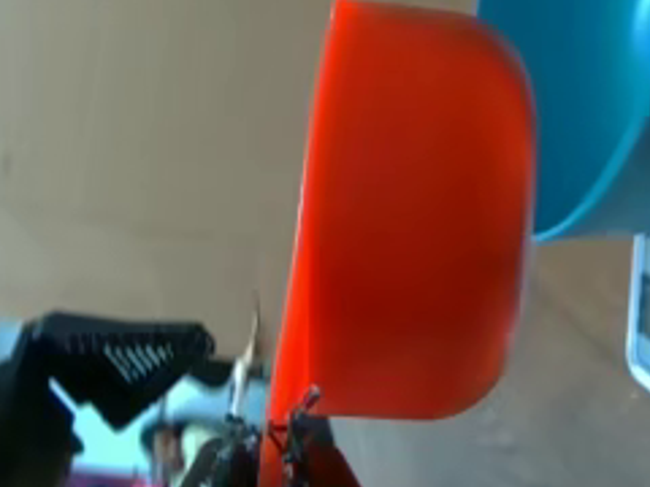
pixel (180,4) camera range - 40.0 in
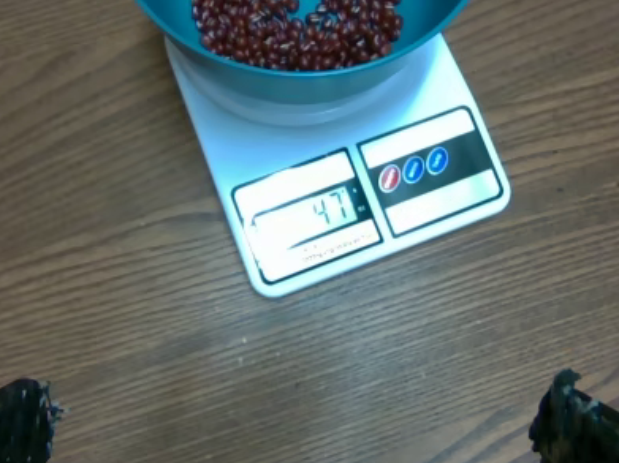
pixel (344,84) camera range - 8.7 in
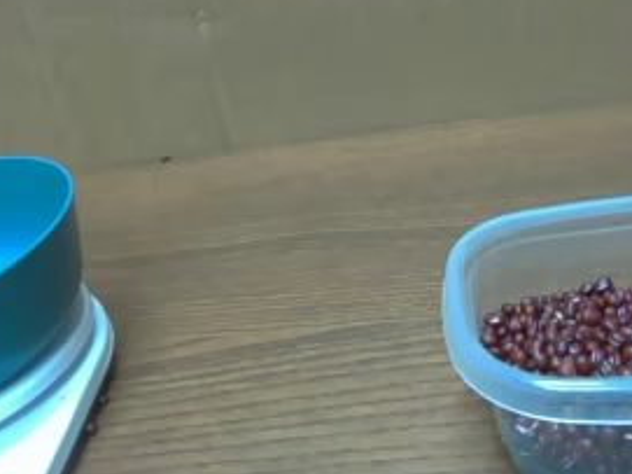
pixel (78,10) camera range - 23.5 in
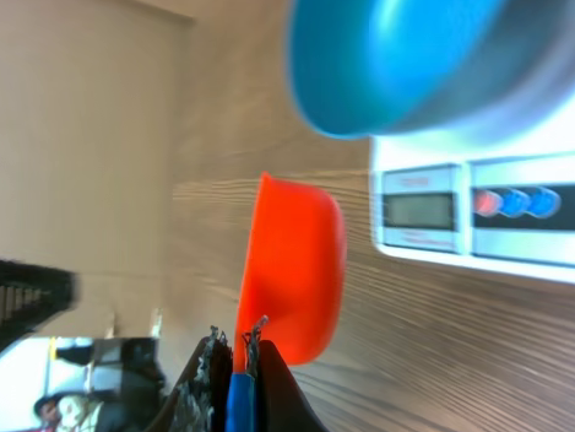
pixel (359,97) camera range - 10.7 in
